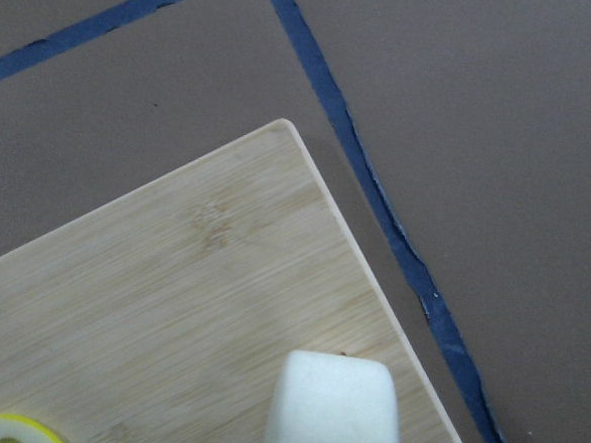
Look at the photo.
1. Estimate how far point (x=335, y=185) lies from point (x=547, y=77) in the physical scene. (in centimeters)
Somewhere around 9.7 centimeters.
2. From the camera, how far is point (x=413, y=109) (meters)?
The depth is 0.189 meters.
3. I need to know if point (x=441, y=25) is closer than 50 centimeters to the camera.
yep
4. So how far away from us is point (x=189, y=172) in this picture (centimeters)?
Roughly 17.2 centimeters from the viewpoint.
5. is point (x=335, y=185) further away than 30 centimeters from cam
nope
